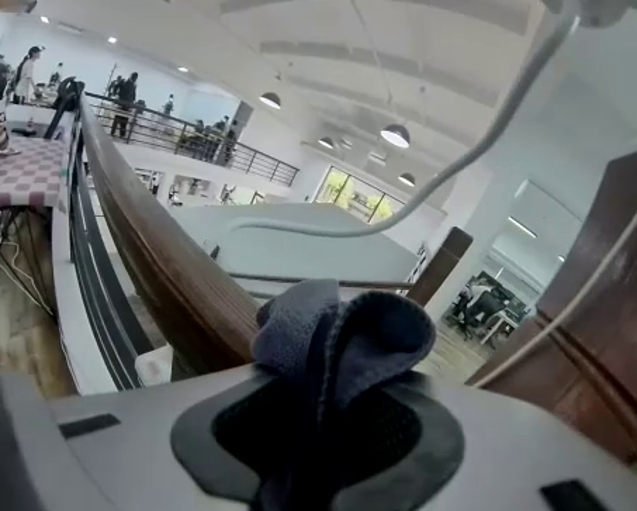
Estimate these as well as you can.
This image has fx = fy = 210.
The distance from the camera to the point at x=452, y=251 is 117.5 cm.
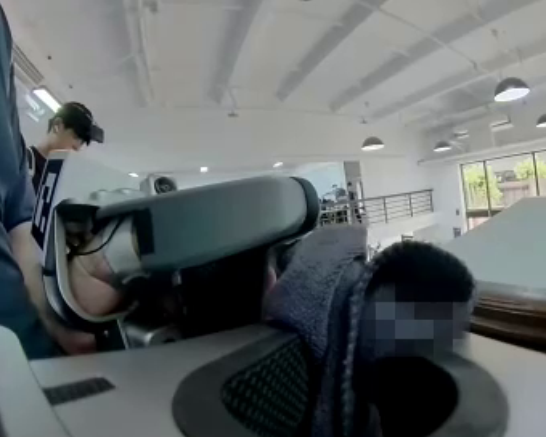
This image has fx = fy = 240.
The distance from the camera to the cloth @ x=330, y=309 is 8.5 cm.
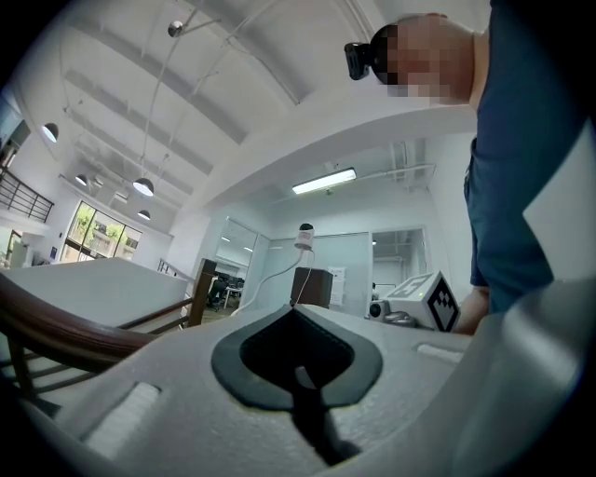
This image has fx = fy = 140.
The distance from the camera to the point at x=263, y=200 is 362.4 cm.
